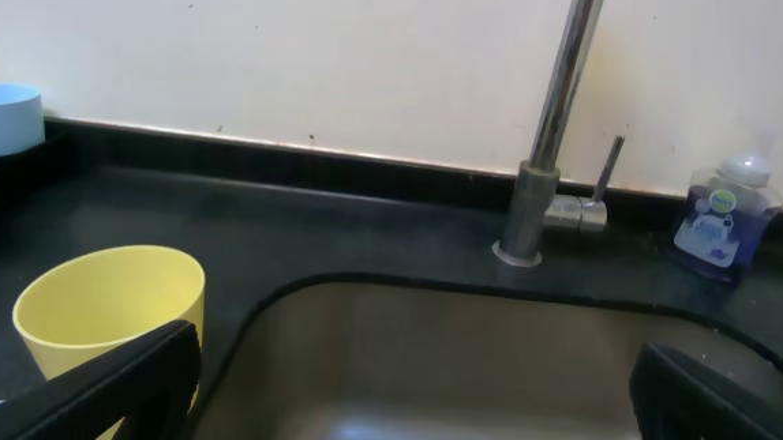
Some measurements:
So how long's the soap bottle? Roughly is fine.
Approx. 5 inches.
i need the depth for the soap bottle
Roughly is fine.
Approx. 17 inches.
